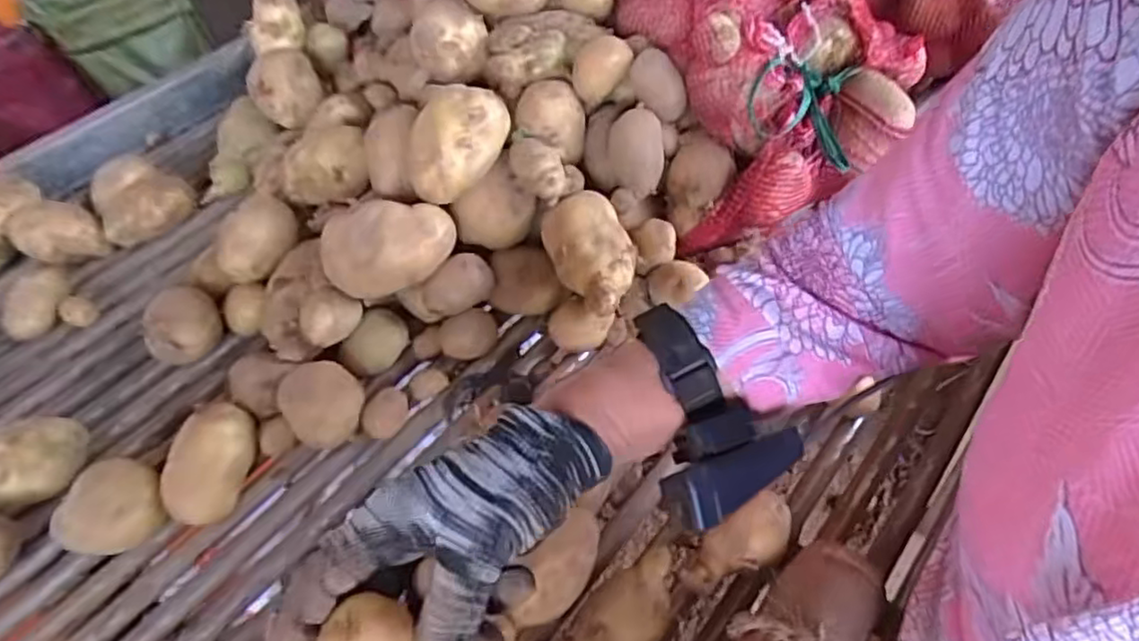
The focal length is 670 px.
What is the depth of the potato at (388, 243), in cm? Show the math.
Opposite edges: (319, 245), (455, 245)
Real size ≈ 10.3 cm
Size in the image = 455 - 319 = 136 px
Depth = focal length · real size / size in the image = 670 · 10.3 / 136 = 50.7 cm
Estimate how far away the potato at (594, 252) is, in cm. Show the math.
Opposite edges: (558, 201), (617, 310)
Real size ≈ 10.1 cm
Size in the image = √((617 - 558)² + (310 - 201)²) = 124 px
Depth = focal length · real size / size in the image = 670 · 10.1 / 124 = 54.6 cm
